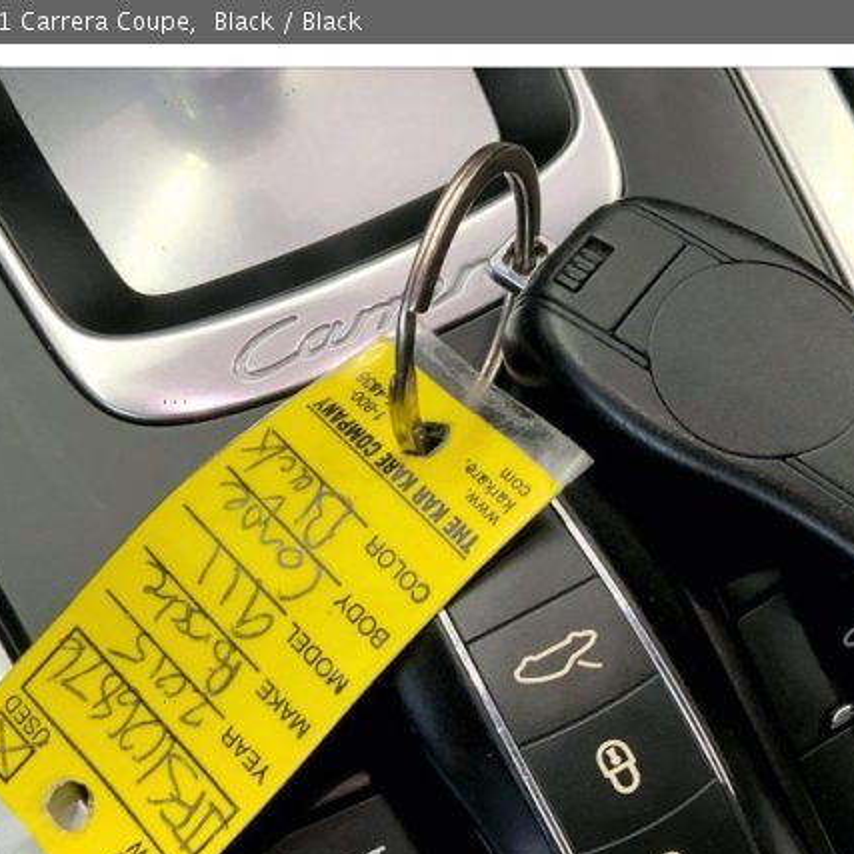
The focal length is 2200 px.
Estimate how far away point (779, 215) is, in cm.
26.5
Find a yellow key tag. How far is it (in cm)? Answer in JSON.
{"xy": [245, 629], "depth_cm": 22.8}
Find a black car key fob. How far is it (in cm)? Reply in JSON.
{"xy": [853, 447], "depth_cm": 22.6}
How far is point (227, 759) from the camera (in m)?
0.227
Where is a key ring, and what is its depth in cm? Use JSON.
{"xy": [437, 255], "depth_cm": 22.4}
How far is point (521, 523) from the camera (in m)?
0.222
